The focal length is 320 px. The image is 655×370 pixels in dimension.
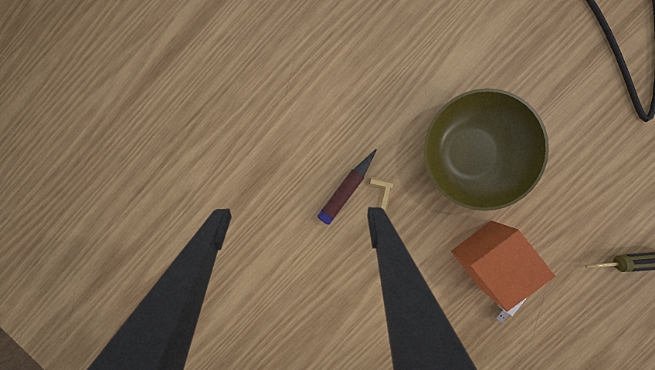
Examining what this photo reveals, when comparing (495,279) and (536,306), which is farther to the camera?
(536,306)

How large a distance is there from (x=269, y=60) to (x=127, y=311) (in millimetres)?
329

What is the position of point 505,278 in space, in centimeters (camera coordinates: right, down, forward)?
(16.3, 8.6, 28.9)

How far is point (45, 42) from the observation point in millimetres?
357

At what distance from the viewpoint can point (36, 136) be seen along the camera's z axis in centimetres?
36.2

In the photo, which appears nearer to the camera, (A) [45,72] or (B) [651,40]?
(B) [651,40]

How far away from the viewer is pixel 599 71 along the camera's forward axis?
32.9 centimetres

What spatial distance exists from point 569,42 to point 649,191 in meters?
0.18

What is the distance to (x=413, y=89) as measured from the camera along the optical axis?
339 mm

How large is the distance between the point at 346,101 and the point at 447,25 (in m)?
0.13

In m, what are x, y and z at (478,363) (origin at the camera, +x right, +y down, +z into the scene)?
(0.167, 0.197, 0.349)

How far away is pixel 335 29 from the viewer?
0.34m

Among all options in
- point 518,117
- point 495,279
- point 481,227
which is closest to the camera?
point 495,279

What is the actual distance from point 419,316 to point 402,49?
0.32m

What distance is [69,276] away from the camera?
368mm

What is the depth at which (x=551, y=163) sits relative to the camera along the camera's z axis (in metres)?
0.34

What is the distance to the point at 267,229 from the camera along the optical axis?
1.161 ft
